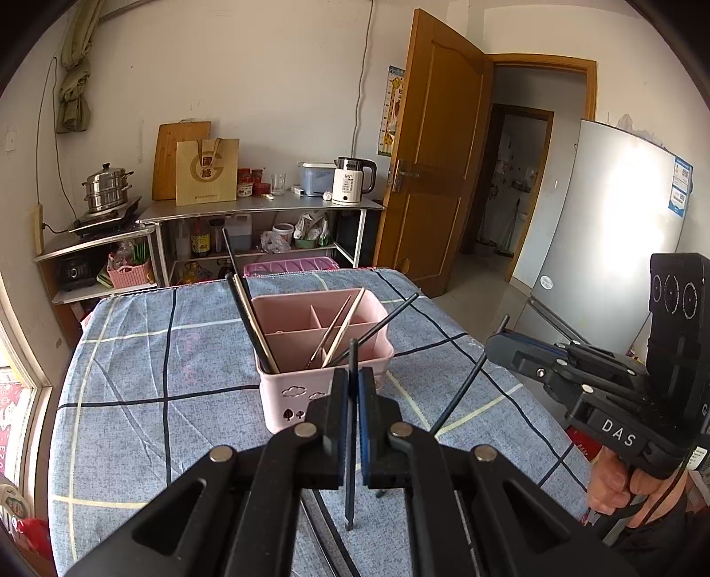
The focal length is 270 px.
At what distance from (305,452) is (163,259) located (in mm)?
1284

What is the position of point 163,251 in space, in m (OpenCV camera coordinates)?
(-0.846, -0.242, 1.006)

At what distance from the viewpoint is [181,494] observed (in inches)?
1.89

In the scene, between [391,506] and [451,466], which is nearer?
[451,466]

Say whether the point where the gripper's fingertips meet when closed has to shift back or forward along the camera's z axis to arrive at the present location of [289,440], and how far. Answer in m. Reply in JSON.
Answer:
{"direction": "back", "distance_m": 0.057}

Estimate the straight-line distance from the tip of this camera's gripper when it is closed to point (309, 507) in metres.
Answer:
0.209

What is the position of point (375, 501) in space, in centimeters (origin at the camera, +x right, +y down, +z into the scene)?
(2.7, 21.5, 24.3)

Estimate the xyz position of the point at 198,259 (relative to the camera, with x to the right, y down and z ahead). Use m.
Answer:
(-0.861, -0.258, 1.355)

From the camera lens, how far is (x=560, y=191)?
1927mm

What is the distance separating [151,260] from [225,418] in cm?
105.3

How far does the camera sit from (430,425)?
1.110ft

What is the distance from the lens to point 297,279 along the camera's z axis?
24.17 inches

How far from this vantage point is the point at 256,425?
306 mm

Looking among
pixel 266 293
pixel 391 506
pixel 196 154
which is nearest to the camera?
pixel 391 506

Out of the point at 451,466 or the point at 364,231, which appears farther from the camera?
the point at 364,231

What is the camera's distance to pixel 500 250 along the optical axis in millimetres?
3530

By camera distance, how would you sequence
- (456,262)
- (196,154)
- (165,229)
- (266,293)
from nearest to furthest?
(266,293)
(196,154)
(165,229)
(456,262)

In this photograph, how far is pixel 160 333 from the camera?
402mm

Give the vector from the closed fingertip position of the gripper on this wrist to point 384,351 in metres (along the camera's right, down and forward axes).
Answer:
(0.040, 0.020, 0.186)

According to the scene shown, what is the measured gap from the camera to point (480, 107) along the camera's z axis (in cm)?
132.5

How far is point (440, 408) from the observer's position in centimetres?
36.3

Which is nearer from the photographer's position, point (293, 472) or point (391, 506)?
point (293, 472)

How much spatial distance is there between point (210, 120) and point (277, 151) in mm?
454

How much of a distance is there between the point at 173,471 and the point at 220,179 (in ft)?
4.164

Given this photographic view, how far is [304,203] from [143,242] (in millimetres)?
815

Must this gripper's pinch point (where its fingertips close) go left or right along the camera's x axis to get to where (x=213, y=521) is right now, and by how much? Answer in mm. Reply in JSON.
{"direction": "left", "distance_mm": 32}

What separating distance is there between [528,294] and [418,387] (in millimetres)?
2801
